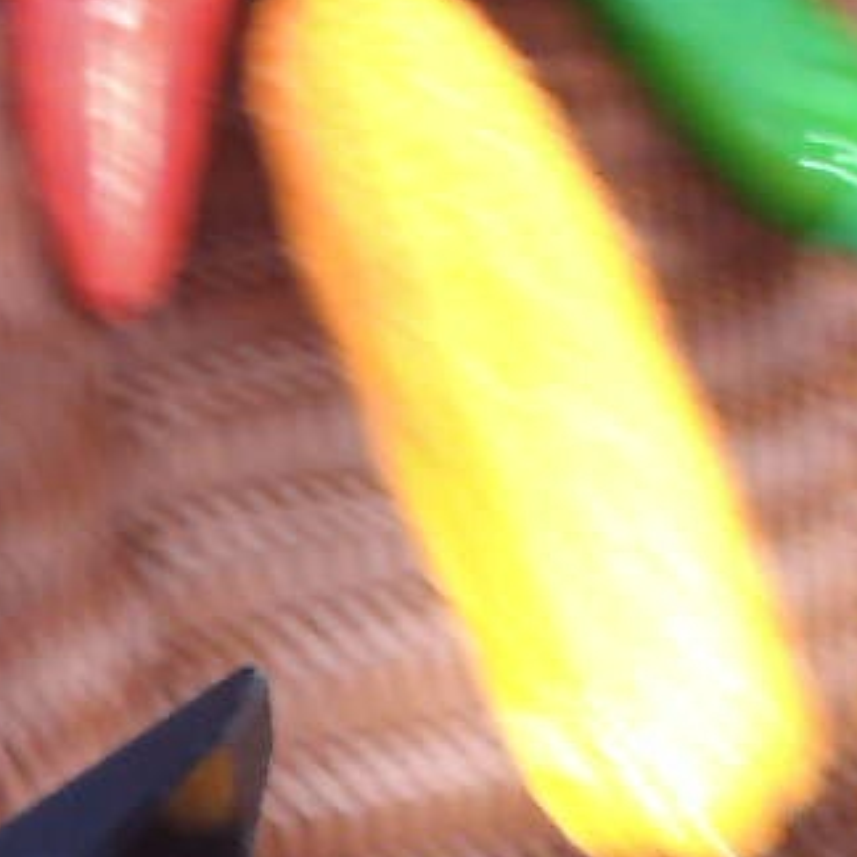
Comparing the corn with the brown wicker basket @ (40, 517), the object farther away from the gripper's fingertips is the brown wicker basket.
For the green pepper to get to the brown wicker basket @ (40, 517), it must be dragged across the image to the left.
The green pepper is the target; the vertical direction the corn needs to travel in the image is up.
